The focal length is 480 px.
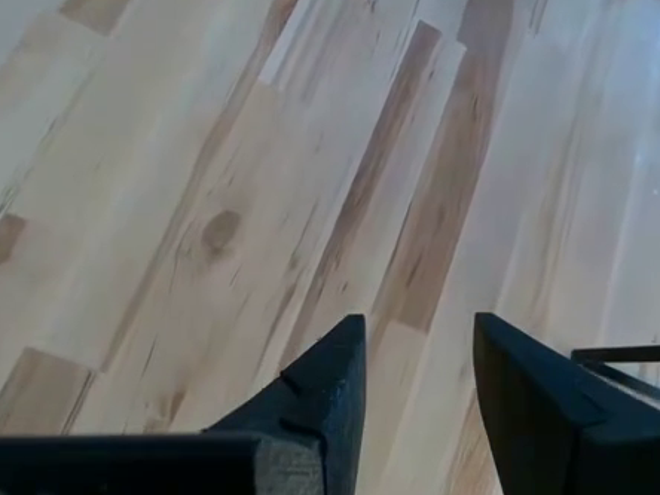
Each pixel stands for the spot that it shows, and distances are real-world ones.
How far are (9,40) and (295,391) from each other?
1.117 feet

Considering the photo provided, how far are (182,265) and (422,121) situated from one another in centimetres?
20.1

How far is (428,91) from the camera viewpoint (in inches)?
14.50

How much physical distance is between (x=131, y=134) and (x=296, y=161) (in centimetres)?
10.4

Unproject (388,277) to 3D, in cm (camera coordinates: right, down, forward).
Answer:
(4.1, 2.1, 33.2)

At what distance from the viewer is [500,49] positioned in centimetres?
39.1

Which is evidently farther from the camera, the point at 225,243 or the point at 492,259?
the point at 492,259

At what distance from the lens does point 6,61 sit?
0.310 meters

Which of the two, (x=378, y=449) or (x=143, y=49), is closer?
(x=378, y=449)

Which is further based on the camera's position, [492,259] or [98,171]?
[492,259]

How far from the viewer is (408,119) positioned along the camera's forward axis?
1.179ft

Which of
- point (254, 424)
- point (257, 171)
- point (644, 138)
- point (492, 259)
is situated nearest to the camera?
point (254, 424)

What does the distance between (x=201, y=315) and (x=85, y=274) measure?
69mm

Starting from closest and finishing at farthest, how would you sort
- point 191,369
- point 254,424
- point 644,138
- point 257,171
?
point 254,424 → point 191,369 → point 257,171 → point 644,138

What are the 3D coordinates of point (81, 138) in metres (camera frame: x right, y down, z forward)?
(-0.150, -0.066, 0.309)

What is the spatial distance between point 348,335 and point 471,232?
0.920ft

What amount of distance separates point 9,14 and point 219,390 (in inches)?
10.37

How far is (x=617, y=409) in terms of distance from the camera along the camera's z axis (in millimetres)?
60

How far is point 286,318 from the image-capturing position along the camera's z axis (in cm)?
31.2

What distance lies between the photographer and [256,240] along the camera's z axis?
0.319 meters

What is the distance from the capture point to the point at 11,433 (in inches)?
10.70

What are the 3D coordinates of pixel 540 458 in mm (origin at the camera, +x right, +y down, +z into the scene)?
(32, 32, 69)

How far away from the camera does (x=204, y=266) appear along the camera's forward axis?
309 mm
